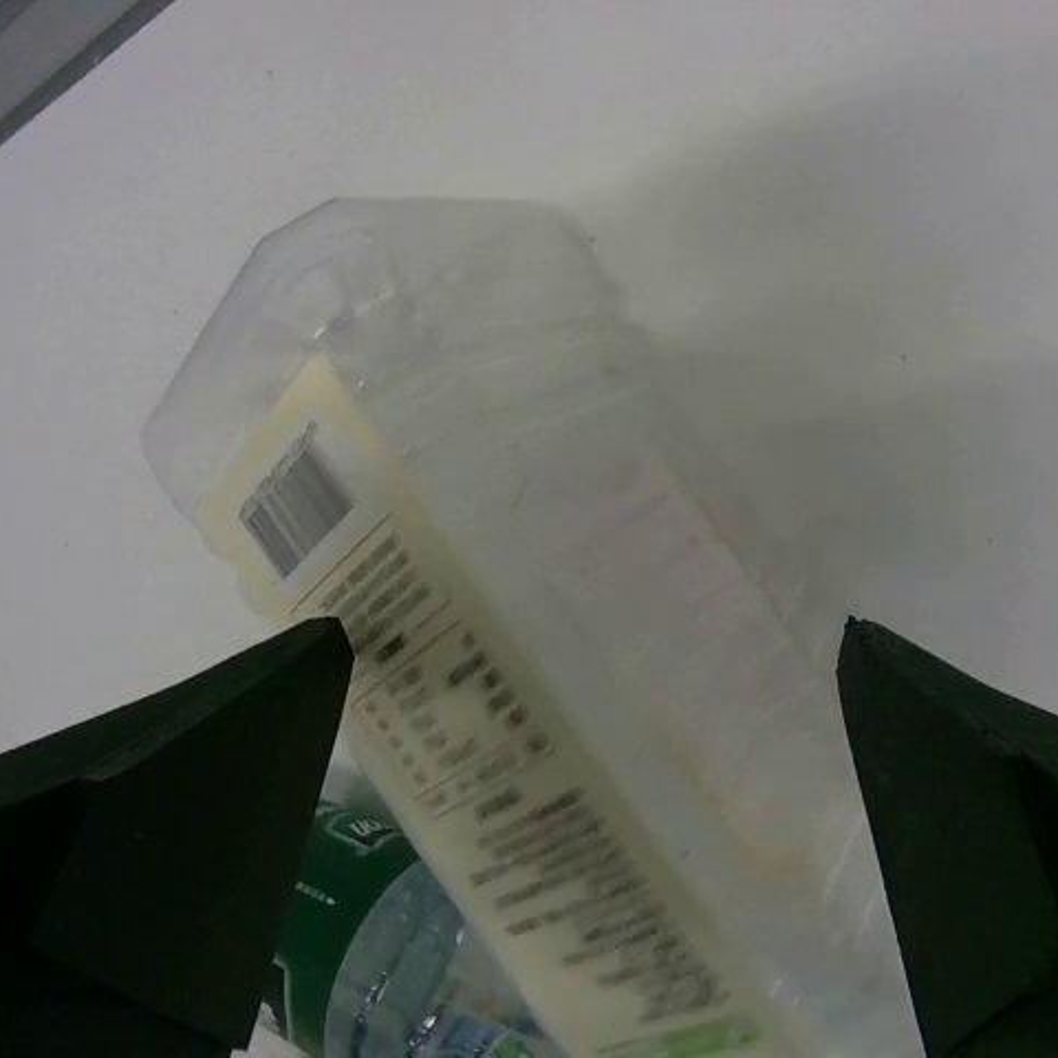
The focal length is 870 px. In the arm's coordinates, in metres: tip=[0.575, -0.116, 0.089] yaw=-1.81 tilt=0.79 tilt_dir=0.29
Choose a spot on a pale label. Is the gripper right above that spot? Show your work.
Pale label: at (505, 638)
Where the gripper would land: (584, 637)
Gap right in the picture ≈ -0.007 m
Gap up in the picture ≈ 0.003 m
Picture right, in the arm's axes = (cos(yaw), sin(yaw)) = (cos(-1.81), sin(-1.81)) = (-0.237, -0.972)
Picture up, in the arm's axes = (-sin(yaw), cos(yaw)) = (0.972, -0.237)
Move = gap right · picture right + gap up · picture up = -0.007 · (-0.237, -0.972) + 0.003 · (0.972, -0.237) = (0.005, 0.006) m
New position = tip + move = (0.575, -0.116) + (0.005, 0.006) = (0.580, -0.110) m
Distance to move = √(0.005² + 0.006²) = 0.008 m
Lined up (within 0.02 m)? 0.008 < 0.02, so yes
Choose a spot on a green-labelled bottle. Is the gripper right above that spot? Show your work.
Green-labelled bottle: at (364, 893)
Where the gripper would land: (584, 637)
Gap right in the picture ≈ -0.091 m
Gap up in the picture ≈ -0.098 m
Picture right, in the arm's axes = (cos(yaw), sin(yaw)) = (cos(-1.81), sin(-1.81)) = (-0.237, -0.972)
Picture up, in the arm's axes = (-sin(yaw), cos(yaw)) = (0.972, -0.237)
Move = gap right · picture right + gap up · picture up = -0.091 · (-0.237, -0.972) + (-0.098) · (0.972, -0.237) = (-0.074, 0.112) m
New position = tip + move = (0.575, -0.116) + (-0.074, 0.112) = (0.501, -0.004) m
Distance to move = √((-0.074)² + 0.112²) = 0.134 m
Lined up (within 0.02 m)? 0.134 ≥ 0.02, so no
